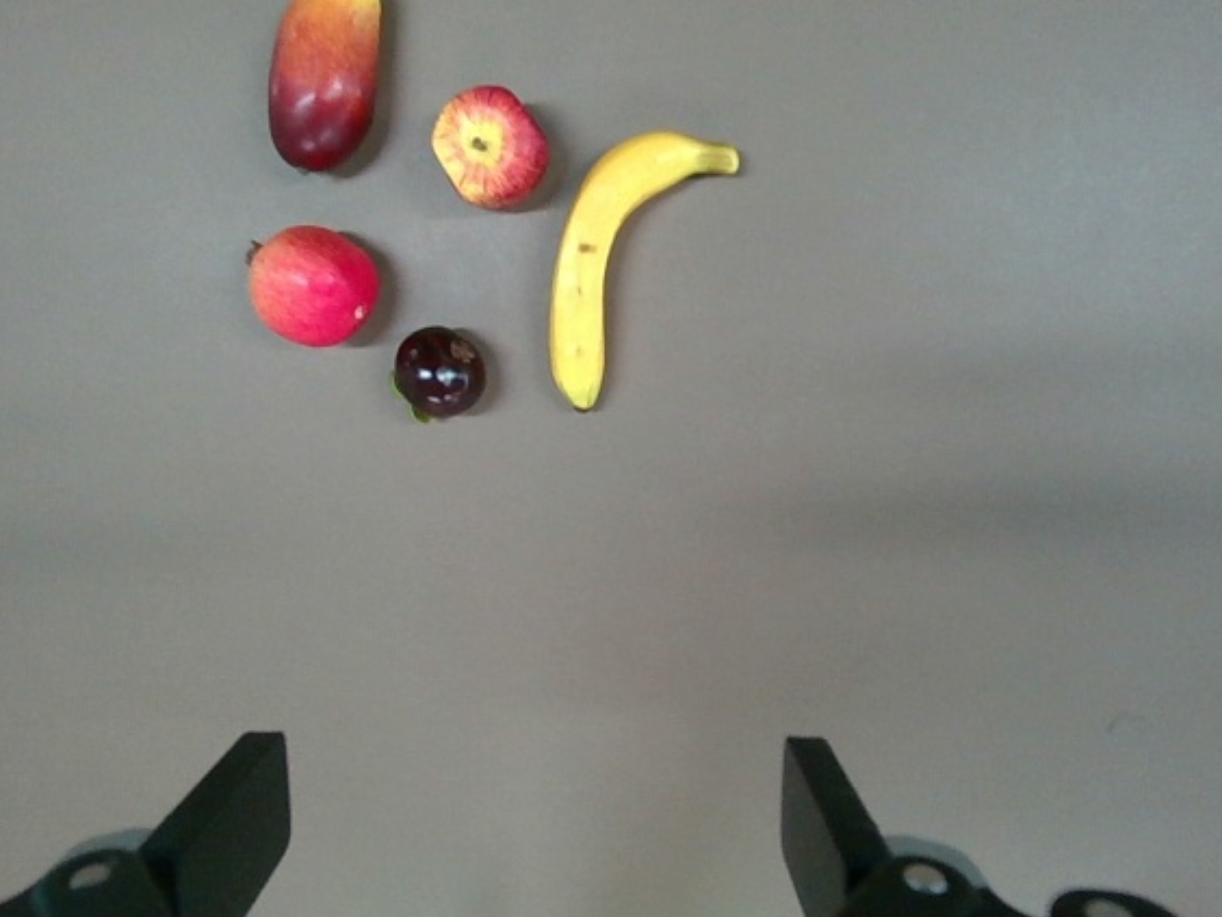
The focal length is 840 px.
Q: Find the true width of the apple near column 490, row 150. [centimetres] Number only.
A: 6.2
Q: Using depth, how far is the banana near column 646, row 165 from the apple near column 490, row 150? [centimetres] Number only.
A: 9.7
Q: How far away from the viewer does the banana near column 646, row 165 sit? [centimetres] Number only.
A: 52.0
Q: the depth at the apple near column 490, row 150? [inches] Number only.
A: 19.6
